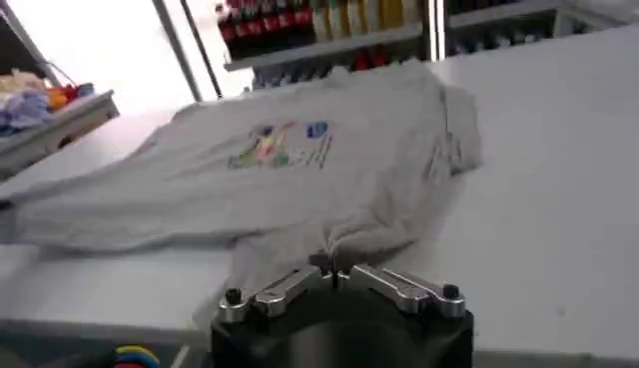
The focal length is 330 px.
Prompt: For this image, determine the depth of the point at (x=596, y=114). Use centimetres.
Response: 40.9

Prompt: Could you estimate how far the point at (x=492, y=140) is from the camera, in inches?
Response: 16.2

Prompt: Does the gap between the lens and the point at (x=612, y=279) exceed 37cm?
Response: no

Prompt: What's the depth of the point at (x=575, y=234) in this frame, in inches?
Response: 10.3

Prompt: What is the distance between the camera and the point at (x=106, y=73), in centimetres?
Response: 245.1

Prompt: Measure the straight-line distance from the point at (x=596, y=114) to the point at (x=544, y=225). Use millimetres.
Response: 236

